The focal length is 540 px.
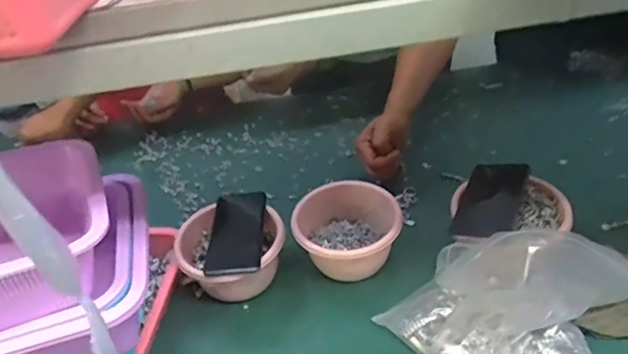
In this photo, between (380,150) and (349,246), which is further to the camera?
(380,150)

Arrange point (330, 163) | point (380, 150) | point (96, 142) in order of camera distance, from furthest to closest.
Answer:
point (96, 142) → point (330, 163) → point (380, 150)

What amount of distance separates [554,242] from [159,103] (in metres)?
0.81

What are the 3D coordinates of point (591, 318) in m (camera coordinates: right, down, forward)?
(0.328, 0.168, 0.637)

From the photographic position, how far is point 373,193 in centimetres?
77.1

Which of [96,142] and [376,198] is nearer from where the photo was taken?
[376,198]

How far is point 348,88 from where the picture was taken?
1.07m

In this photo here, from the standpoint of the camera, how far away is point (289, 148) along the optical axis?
1.00m

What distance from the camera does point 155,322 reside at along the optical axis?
25.56 inches

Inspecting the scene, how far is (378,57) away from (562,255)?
493 millimetres

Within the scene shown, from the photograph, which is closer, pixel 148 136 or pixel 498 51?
pixel 148 136

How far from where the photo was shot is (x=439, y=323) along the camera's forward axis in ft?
2.11

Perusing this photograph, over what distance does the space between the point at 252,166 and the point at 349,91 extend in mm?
253

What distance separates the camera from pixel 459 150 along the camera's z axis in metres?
0.97

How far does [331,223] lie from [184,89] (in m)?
0.54

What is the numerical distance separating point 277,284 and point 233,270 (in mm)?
82

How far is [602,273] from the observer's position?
0.61 meters

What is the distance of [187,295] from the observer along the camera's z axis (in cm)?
76.6

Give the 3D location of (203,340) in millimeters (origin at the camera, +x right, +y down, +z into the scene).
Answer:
(-146, 215, 709)

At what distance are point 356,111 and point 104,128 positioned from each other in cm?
50.8

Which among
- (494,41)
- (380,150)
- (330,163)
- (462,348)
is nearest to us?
(462,348)

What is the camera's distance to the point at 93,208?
47.4 centimetres

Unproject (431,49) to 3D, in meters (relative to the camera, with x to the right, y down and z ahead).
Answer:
(0.174, -0.189, 0.798)
